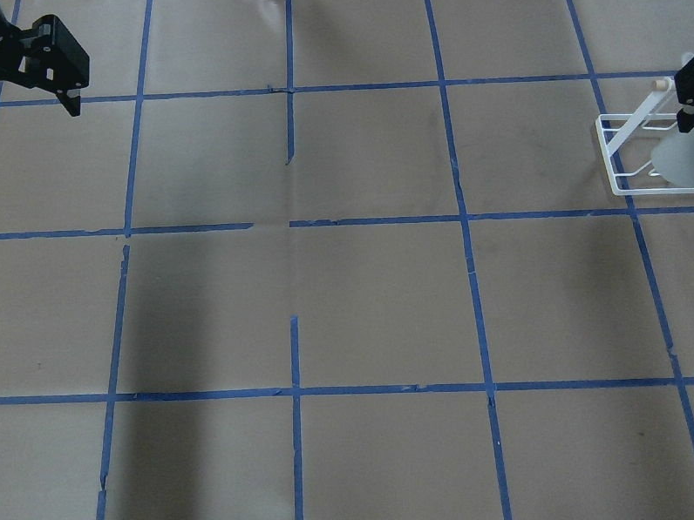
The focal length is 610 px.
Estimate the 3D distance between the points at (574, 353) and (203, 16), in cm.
78.4
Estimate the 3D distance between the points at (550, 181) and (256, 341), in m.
0.487
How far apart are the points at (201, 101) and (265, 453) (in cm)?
54.9
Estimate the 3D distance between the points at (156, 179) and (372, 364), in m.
0.421
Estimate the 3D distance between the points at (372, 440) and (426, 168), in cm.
39.9
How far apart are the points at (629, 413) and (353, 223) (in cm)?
42.1
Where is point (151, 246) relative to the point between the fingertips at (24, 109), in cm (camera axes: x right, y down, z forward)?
4.1, 12.9, 33.9
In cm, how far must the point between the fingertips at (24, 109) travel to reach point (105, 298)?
37.2
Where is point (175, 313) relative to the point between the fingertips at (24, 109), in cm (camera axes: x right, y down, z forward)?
8.4, 22.0, 29.5
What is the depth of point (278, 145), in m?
0.942
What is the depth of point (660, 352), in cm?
78.0
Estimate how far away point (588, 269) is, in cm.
83.2
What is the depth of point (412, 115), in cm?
94.7
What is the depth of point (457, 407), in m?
0.768
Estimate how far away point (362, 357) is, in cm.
79.8
